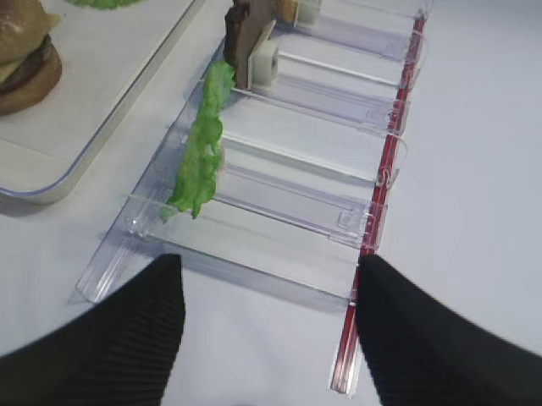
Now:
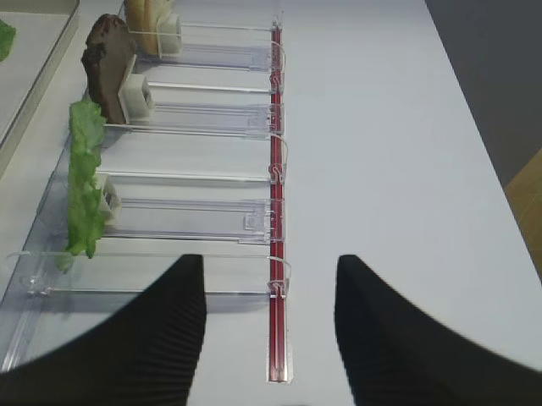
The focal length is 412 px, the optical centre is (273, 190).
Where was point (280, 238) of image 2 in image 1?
[373, 246]
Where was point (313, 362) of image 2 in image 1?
hidden
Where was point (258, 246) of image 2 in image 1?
[348, 247]
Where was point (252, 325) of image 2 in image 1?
[325, 326]
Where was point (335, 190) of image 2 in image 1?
[445, 211]
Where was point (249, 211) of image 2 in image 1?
[347, 208]
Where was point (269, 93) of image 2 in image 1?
[397, 87]
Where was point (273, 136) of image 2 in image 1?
[389, 135]
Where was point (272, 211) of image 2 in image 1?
[370, 215]
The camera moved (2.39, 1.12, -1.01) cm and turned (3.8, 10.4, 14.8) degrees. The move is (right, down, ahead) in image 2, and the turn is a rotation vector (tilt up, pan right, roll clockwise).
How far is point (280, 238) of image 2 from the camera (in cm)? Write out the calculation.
In image 1: (373, 246)
Lens distortion: small
Corrected for the turn = (373, 246) rotated by (-3.8, -10.4, -14.8) degrees = (312, 254)
Parallax in x = 312 - 280 = 32 px
Pixels from centre = 312 - 273 = 39 px
Depth = (focal length * move right - pixels from centre * move ahead) / parallax = (412 * 2.39 - 39 * (-1.01)) / 32 = (984.68 - (-39.39)) / 32 = 1024.07 / 32 = 32.0 cm
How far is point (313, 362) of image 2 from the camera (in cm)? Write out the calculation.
In image 1: hidden, so can't triangulate
Depth by eye ≈ 27.1 cm
